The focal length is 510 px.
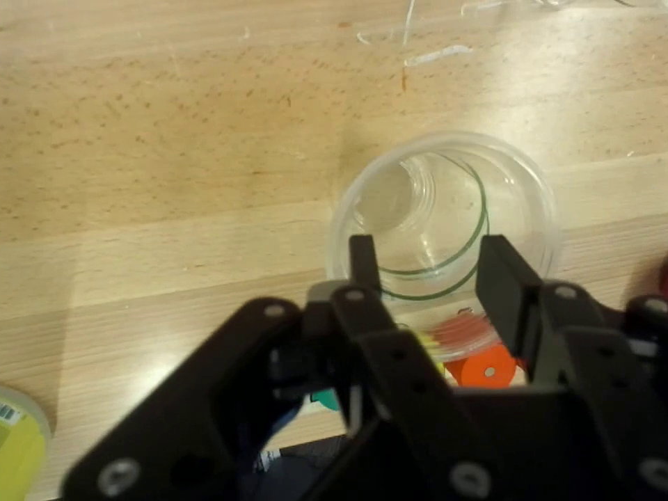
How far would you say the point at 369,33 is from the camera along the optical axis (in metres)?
0.28

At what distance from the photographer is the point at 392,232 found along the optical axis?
30.5 centimetres

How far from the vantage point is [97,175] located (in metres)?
0.27

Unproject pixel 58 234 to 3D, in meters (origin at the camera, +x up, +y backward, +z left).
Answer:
(0.009, -0.277, 0.147)

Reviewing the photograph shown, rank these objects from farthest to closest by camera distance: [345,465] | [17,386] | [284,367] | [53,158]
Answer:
1. [17,386]
2. [53,158]
3. [284,367]
4. [345,465]

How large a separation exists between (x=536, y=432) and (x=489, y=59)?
0.26m

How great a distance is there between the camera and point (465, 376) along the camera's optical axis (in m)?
0.32

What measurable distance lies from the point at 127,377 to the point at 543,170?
0.939 feet

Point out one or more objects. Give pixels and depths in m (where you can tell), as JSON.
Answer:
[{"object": "upright clear cup", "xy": [443, 216]}, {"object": "desk", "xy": [109, 229], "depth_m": 0.281}]

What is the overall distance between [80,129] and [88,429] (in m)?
0.18

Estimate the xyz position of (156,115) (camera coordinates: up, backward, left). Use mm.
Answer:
(70, -269, 92)

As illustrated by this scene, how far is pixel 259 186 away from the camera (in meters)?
0.29

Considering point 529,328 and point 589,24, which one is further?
point 589,24

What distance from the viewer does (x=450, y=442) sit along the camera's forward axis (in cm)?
7.1

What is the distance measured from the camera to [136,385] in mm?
311

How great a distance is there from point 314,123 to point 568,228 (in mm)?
185

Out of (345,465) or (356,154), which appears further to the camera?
(356,154)

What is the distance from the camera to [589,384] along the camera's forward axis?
0.09 metres
